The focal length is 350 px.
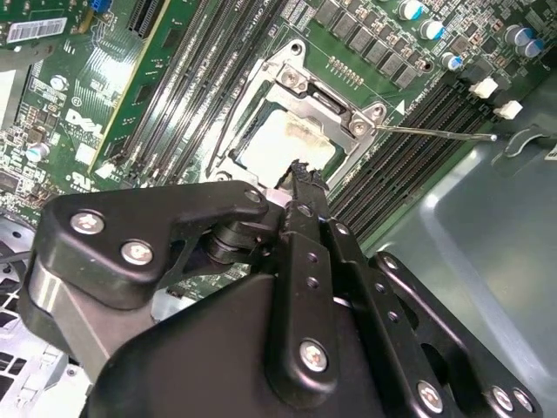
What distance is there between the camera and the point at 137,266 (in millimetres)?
66

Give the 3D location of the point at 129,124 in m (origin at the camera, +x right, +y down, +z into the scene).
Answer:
(-0.075, -0.042, 0.175)

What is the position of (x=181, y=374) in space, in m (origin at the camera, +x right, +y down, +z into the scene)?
(-0.015, 0.027, 0.055)

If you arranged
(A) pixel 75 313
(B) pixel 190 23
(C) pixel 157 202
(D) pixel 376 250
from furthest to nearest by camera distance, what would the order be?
1. (D) pixel 376 250
2. (B) pixel 190 23
3. (C) pixel 157 202
4. (A) pixel 75 313

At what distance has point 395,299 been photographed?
0.093 m

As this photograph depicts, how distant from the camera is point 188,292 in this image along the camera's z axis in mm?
263

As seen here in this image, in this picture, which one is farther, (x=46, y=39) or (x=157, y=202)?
(x=46, y=39)

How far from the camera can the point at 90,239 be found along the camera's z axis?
0.214ft

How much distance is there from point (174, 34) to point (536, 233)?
186mm

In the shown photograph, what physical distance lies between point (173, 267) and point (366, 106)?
14.2 cm

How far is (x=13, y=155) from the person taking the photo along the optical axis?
0.200m

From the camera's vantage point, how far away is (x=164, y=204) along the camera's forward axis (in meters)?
0.087

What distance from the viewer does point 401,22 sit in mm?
166

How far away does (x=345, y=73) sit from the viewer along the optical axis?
0.179 meters

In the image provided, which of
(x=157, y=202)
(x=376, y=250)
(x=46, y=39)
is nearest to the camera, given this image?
(x=157, y=202)

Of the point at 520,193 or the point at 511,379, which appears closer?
the point at 511,379

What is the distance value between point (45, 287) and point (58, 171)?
6.56 inches

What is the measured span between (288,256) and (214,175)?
12.6cm

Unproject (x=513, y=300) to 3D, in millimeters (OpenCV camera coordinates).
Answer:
(102, 40, 147)

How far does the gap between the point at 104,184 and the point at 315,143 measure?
13.1 centimetres

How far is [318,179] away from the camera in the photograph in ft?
0.519

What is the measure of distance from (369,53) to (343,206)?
0.301 feet

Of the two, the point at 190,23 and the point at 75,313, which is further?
the point at 190,23
